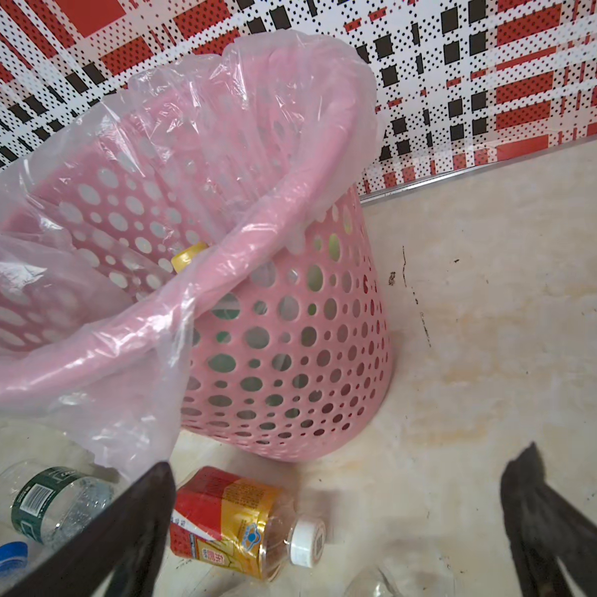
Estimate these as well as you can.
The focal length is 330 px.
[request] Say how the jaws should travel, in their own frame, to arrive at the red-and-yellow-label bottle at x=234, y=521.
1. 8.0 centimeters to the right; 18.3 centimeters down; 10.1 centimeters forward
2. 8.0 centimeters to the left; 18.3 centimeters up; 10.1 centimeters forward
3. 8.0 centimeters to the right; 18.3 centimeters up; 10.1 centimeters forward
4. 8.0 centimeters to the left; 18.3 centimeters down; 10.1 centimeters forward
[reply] 4.
